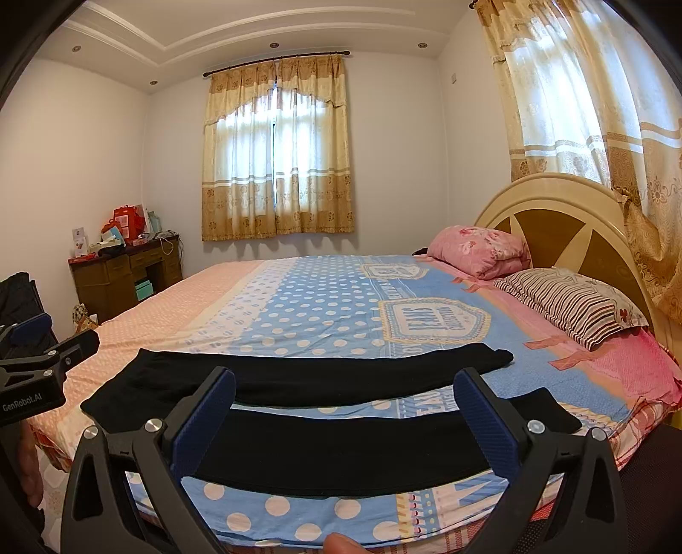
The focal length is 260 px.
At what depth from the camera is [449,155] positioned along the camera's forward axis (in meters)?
2.129

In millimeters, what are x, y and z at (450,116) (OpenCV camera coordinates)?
(1014, -1686, 1924)

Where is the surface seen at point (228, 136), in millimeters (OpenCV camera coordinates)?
(-1161, -1581, 2097)

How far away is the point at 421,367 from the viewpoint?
0.498m

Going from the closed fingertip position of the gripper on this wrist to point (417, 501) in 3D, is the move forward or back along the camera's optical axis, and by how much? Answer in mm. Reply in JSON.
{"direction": "forward", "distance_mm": 97}

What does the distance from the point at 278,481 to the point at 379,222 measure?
2.393 metres

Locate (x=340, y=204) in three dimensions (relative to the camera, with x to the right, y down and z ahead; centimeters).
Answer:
(-3.3, -82.3, 233.6)

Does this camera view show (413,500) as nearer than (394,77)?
Yes

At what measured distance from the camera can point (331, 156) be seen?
7.215 feet

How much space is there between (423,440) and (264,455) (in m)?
0.221

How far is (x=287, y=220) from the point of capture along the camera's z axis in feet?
7.758

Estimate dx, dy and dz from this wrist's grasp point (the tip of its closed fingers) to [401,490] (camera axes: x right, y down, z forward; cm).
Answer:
(6.9, 20.2, 11.7)

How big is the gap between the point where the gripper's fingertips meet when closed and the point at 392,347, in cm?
47.8

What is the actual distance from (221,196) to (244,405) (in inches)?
96.28

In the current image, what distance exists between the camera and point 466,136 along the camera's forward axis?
1.739 metres

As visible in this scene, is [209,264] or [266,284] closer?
[266,284]

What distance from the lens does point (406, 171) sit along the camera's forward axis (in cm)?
227.8

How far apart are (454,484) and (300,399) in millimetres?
278

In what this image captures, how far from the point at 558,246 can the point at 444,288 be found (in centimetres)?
66.0

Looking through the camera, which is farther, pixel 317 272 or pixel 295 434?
pixel 317 272

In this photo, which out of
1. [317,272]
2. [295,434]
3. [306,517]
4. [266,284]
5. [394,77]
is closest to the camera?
[306,517]

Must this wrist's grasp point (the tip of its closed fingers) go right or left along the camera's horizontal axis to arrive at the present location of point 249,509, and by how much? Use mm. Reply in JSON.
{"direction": "left", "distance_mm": 118}

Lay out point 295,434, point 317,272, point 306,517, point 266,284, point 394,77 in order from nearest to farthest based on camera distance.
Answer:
point 306,517
point 295,434
point 266,284
point 317,272
point 394,77

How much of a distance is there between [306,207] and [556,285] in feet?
6.953

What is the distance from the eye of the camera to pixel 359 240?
2486 millimetres

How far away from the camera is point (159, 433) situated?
0.198ft

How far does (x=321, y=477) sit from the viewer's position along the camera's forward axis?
0.273 metres
